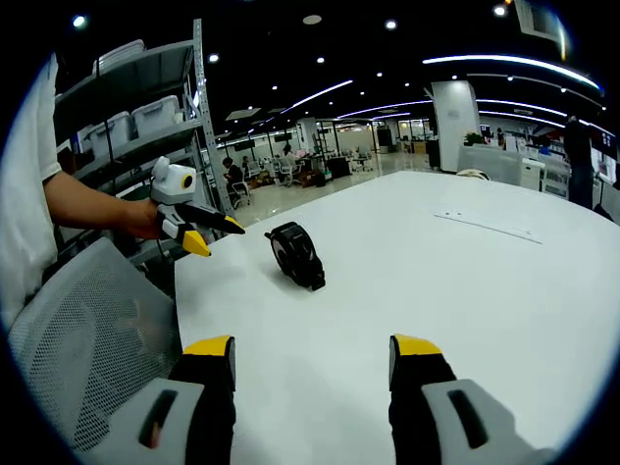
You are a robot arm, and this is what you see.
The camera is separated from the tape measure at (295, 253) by 11.5 in.
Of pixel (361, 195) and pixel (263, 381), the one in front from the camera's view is pixel (263, 381).
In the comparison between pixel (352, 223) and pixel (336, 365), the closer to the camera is pixel (336, 365).
